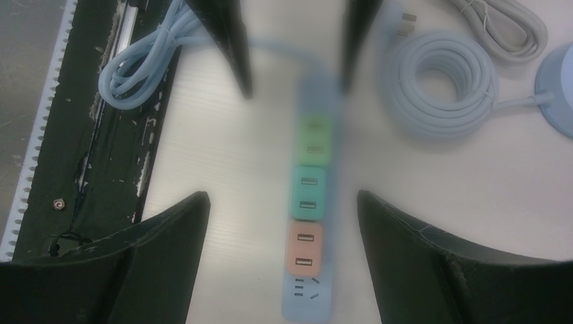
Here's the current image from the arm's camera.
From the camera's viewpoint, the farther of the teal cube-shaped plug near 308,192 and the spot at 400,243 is the teal cube-shaped plug near 308,192.
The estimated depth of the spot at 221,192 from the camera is 298mm.
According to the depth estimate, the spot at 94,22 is 315mm from the camera.
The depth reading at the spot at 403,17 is 300mm.
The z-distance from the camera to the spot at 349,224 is 293mm.
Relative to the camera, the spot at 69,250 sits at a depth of 281mm.
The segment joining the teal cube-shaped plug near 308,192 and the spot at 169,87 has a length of 197mm.
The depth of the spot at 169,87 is 312mm.
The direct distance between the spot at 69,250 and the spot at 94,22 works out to 240mm.
